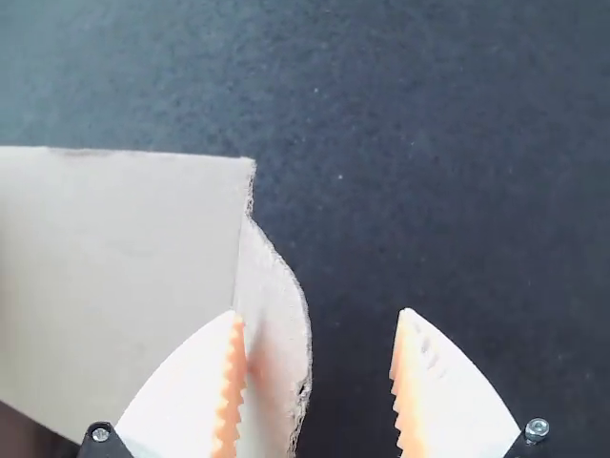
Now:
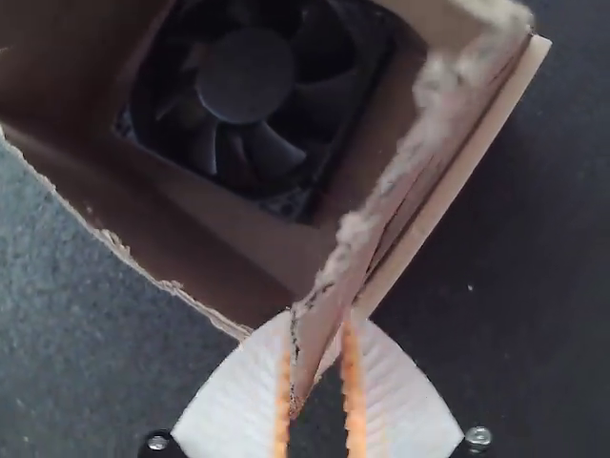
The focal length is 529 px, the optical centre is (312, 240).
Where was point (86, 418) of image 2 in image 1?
out of view
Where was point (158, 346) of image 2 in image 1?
out of view
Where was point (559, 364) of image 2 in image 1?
out of view
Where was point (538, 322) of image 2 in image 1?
out of view
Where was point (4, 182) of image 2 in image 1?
out of view
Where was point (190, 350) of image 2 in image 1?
out of view
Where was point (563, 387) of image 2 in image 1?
out of view
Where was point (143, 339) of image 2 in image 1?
out of view
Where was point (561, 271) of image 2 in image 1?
out of view
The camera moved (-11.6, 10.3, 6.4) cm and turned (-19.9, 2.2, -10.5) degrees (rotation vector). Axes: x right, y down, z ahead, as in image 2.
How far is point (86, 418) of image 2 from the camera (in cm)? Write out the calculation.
Same point in image 1: out of view, so can't triangulate
Depth by eye ≈ 25.5 cm
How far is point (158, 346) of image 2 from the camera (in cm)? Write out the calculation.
Same point in image 1: out of view, so can't triangulate
Depth by eye ≈ 24.5 cm
